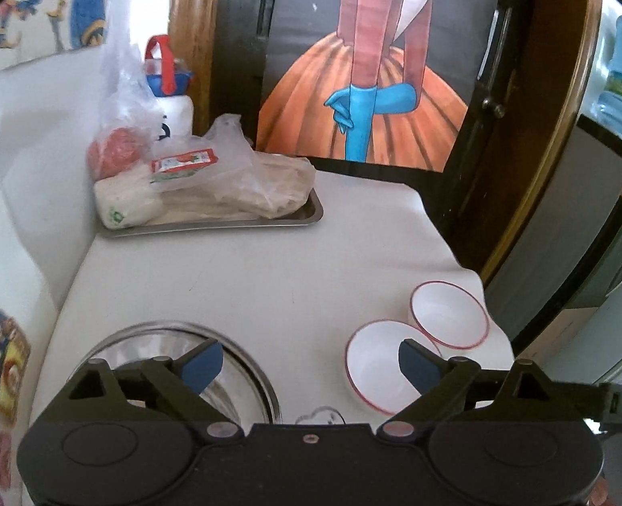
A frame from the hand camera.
<question>Can you tell how far the point at (366,385) is from the camera, in cm? Format: JSON</question>
<answer>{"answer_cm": 23.8}</answer>
<question>How far from the camera would you say the painted poster located at (364,82) is, in cm? Format: JSON</question>
<answer>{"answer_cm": 67.4}</answer>
<question>Which lies at the greater depth: the steel tray located at (308,215) or the point at (300,330)? Format: JSON</question>
<answer>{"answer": "steel tray located at (308,215)"}</answer>
